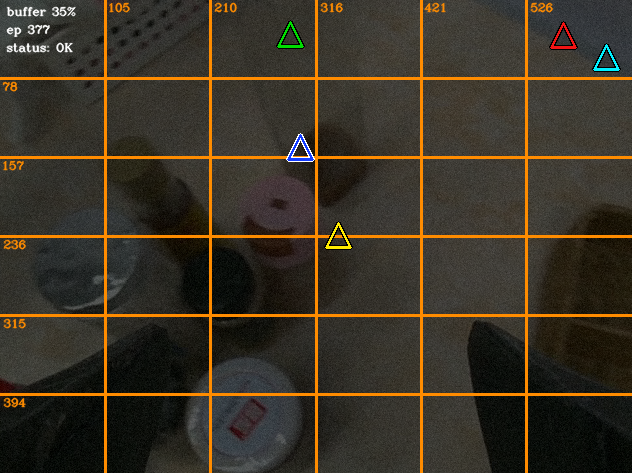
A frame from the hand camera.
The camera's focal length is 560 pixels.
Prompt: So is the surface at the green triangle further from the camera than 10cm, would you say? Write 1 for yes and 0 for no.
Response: 1

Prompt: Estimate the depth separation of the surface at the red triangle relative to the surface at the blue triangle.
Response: 9.9cm behind.

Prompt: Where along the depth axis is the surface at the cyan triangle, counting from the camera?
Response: About 48.0cm.

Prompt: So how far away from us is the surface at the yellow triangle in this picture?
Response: Close to 43.5cm.

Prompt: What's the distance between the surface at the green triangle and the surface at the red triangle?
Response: Around 31.4cm, point to point.

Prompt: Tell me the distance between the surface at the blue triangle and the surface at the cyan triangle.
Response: 29.1cm

